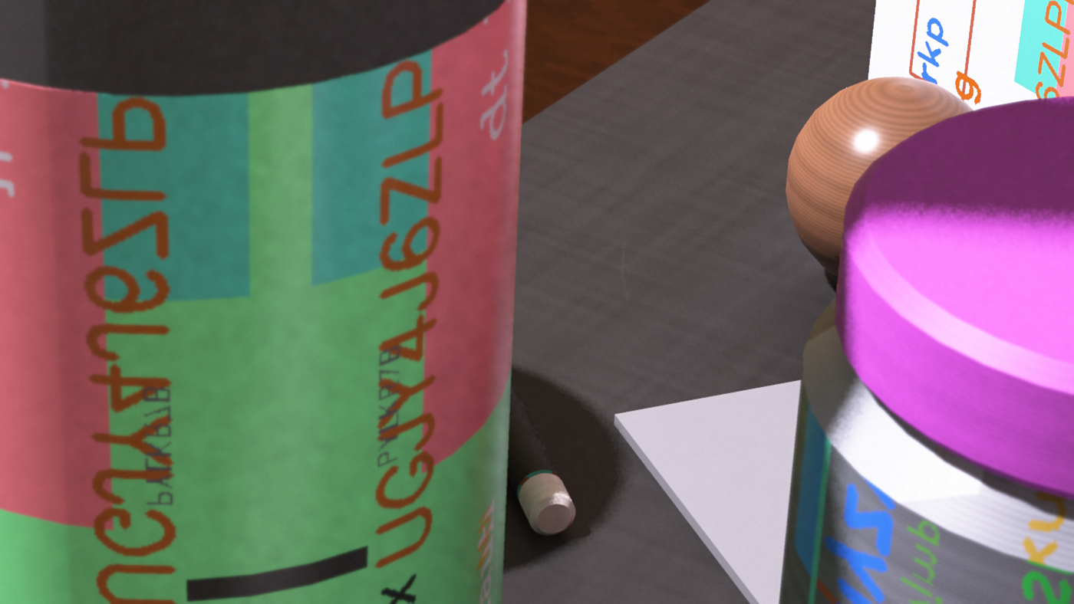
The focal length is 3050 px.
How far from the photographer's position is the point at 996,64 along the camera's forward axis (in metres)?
0.600

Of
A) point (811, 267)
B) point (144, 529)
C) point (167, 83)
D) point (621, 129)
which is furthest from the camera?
point (621, 129)

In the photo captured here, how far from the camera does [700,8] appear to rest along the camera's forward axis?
2.206 ft

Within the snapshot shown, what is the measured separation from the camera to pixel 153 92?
11.60 inches

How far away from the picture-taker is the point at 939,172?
32.4 cm

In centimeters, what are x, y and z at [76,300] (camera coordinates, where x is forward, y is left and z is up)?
(30.7, 4.6, 0.0)

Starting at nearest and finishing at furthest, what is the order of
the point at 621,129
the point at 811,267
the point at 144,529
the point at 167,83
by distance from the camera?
the point at 167,83 < the point at 144,529 < the point at 811,267 < the point at 621,129

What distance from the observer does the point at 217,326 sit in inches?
12.15

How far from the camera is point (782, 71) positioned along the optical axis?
647mm

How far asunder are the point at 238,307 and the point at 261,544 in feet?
0.097

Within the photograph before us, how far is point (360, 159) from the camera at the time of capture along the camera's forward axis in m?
0.306

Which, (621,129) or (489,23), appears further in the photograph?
(621,129)

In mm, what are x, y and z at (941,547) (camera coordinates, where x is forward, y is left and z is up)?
(303, -40, -24)

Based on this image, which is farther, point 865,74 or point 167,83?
point 865,74

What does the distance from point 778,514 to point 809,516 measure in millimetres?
177

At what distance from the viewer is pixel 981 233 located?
0.313 m

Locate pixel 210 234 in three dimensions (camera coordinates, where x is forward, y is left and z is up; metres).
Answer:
(0.303, 0.032, 0.007)

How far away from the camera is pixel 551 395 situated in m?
0.532

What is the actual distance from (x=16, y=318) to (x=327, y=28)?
1.78 inches

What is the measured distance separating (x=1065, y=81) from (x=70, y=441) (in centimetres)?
31.3

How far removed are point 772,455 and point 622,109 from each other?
0.438 feet

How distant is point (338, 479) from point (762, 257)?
0.263 meters
